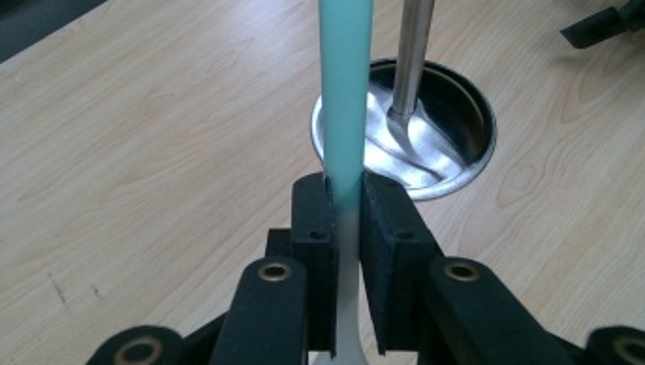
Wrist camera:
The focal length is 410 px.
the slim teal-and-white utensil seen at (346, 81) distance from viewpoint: 3.4 in
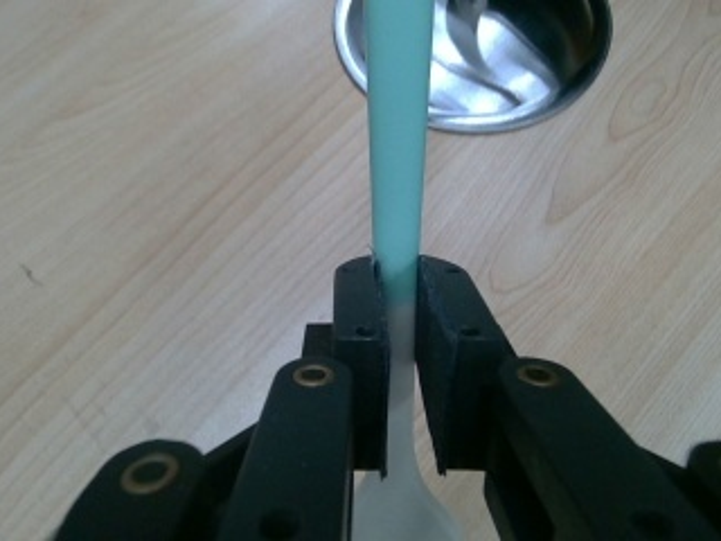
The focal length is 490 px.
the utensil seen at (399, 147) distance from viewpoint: 3.4 in
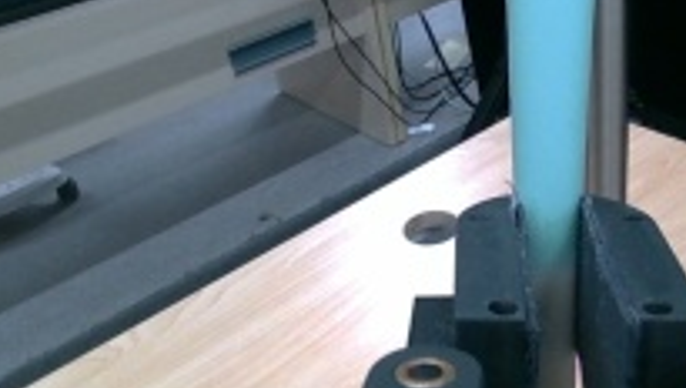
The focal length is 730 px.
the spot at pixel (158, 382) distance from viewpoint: 21.1 in
